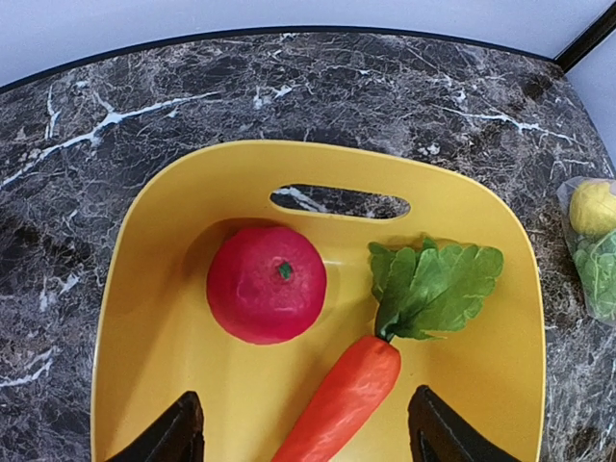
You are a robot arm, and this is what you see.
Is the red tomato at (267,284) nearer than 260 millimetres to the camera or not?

Yes

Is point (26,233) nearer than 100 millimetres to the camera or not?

No

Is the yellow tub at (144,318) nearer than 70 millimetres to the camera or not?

No

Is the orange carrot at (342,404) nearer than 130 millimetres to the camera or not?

No

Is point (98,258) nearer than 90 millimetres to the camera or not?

No

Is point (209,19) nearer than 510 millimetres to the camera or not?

Yes

